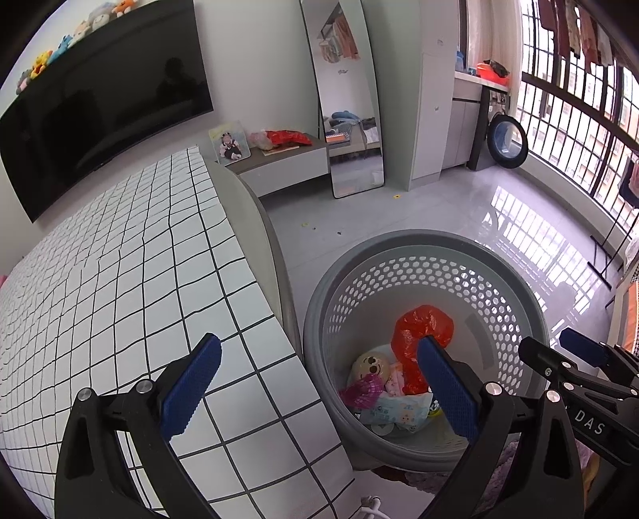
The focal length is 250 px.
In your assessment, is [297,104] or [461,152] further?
[461,152]

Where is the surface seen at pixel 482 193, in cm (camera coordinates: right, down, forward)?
(130.2, -59.5, 158.6)

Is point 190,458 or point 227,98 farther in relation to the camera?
point 227,98

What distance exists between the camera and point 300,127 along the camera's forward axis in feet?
4.479

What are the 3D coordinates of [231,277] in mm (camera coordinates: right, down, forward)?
(-83, 10, 220)

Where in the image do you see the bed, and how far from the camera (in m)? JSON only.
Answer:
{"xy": [119, 260], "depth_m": 0.259}

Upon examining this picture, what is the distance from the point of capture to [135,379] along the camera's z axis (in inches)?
6.00

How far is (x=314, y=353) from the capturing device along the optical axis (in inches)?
7.59

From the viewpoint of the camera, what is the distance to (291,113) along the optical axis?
50.33 inches

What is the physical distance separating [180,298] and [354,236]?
1176mm

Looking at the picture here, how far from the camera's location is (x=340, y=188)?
5.046ft

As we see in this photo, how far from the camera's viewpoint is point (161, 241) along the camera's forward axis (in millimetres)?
271

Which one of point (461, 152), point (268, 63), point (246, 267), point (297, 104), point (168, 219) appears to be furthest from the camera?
point (461, 152)

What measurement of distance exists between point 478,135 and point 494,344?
211.3 cm

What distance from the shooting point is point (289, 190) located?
165.4 cm

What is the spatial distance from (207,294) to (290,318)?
0.083 metres

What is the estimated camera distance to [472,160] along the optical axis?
1.748 m

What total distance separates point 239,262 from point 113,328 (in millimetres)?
165
